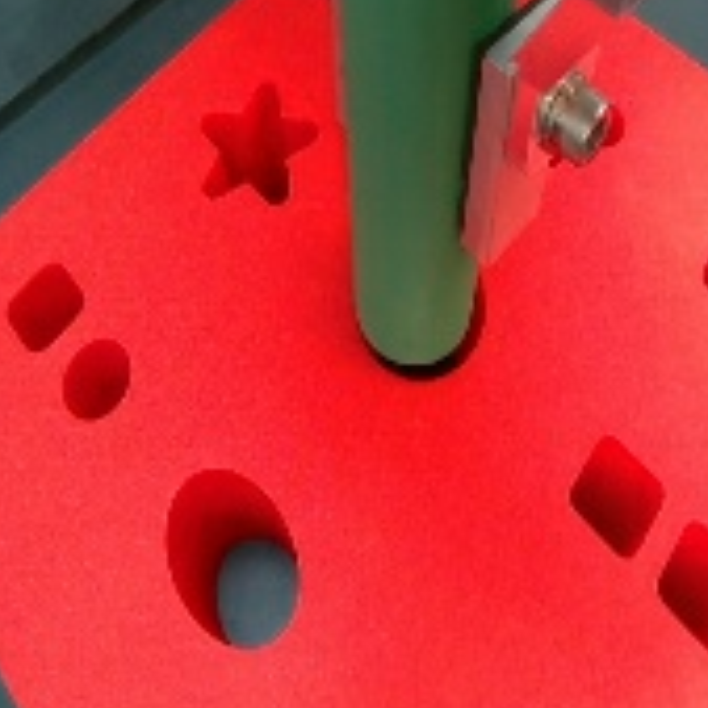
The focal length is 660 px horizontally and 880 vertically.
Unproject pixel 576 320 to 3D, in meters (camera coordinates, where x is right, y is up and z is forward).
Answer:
(0.060, 0.007, 0.174)

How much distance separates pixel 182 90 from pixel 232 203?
1.56 inches

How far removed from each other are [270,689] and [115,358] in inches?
3.21

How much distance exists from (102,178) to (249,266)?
53mm

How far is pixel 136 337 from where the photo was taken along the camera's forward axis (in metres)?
0.181

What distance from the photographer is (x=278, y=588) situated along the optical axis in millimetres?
204

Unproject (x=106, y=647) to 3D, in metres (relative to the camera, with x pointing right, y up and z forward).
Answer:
(-0.056, -0.050, 0.155)

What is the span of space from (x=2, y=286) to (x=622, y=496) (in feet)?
0.578

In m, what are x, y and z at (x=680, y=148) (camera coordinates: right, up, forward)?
(0.099, 0.047, 0.191)

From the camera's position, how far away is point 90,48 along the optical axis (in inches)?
11.32

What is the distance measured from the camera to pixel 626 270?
0.178 meters

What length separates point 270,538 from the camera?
205 mm

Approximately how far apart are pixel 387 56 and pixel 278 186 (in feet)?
0.418

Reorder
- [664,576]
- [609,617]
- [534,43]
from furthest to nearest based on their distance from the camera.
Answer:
[664,576], [609,617], [534,43]

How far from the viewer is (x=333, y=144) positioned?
0.652 ft

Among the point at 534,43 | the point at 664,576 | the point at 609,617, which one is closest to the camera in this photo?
the point at 534,43

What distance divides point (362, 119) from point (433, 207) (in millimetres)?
20

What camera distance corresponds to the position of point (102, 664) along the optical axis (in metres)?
0.154

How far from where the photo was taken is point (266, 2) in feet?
0.724

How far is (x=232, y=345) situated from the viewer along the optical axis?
178 mm

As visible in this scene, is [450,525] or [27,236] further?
[27,236]

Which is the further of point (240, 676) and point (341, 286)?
point (341, 286)

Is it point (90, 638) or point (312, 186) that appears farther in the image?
point (312, 186)
